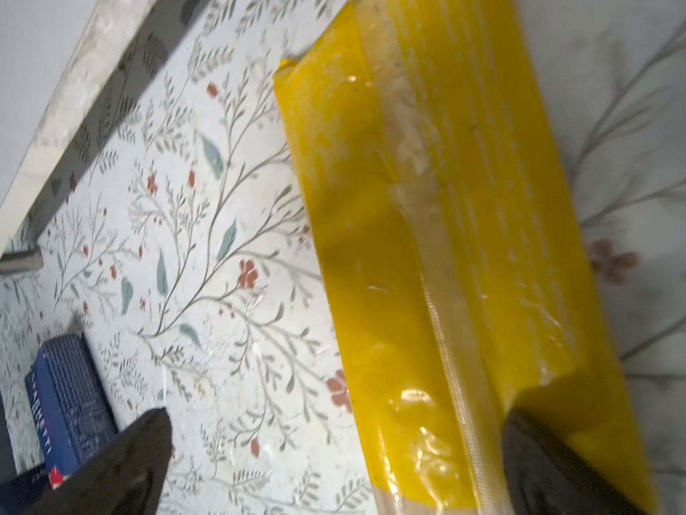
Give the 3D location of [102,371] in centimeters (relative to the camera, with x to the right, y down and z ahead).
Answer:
(-22.0, 9.7, 31.2)

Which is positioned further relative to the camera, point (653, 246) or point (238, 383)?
point (238, 383)

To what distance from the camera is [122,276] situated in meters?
0.267

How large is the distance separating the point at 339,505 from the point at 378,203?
137mm

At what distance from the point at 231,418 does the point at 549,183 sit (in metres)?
0.200

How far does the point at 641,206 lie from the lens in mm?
90

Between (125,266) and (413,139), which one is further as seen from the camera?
(125,266)

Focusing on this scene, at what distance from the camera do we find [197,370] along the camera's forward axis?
22.2cm

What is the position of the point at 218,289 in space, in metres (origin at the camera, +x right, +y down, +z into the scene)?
(-0.074, 0.017, 0.199)

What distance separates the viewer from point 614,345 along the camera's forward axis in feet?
0.322

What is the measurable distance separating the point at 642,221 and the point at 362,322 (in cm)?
8.6

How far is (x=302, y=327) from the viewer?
165 mm

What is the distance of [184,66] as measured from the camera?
18.9 cm

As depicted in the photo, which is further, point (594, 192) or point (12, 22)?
point (12, 22)

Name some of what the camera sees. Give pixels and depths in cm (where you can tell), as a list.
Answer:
- table (210, 202): 19.2 cm
- yellow-clear bag (445, 202)

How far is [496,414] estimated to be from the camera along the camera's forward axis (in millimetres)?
103

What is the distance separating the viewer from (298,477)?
18.0cm

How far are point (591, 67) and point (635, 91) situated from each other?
0.040 feet
